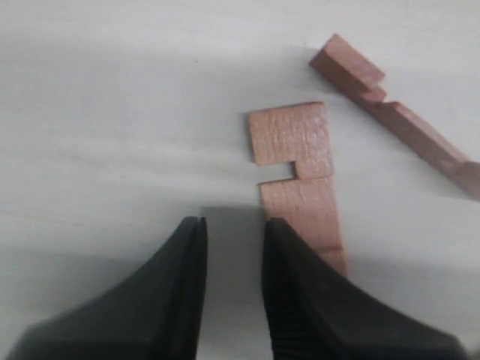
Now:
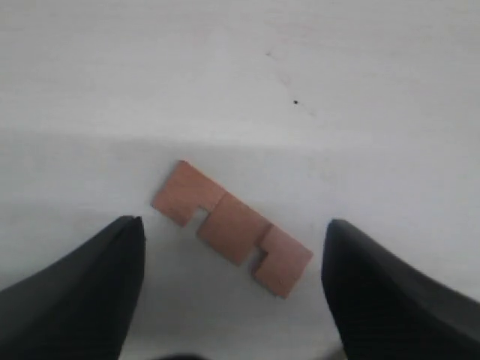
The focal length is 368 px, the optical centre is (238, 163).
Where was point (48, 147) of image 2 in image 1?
[159, 43]
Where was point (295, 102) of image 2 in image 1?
out of view
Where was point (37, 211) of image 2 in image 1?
[149, 126]
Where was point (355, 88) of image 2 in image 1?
out of view
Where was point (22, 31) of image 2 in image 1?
out of view
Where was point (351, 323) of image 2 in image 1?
on the gripper
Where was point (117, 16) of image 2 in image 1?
out of view
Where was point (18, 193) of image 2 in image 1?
[125, 103]
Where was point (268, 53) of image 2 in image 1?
out of view
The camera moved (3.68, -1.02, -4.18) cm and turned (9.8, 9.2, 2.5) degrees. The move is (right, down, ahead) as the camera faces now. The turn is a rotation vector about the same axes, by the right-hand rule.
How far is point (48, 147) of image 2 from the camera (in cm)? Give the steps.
Same point in image 1: (159, 43)
Lens distortion: small
Corrected for the turn = (159, 43) rotated by (-9.8, -9.2, -2.5) degrees = (95, 110)
Shift in x = 95 - 48 = 47 px
Pixels from centre = 95 - 238 = -143 px
Depth = (focal length · move right - pixels from centre · move ahead) / shift = (368 · 3.68 - (-143) · (-4.18)) / 47 = (1354.24 - 597.74) / 47 = 756.5 / 47 = 16.1 cm
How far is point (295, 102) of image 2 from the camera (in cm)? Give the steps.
Same point in image 1: out of view, so can't triangulate
Depth by eye ≈ 17.8 cm
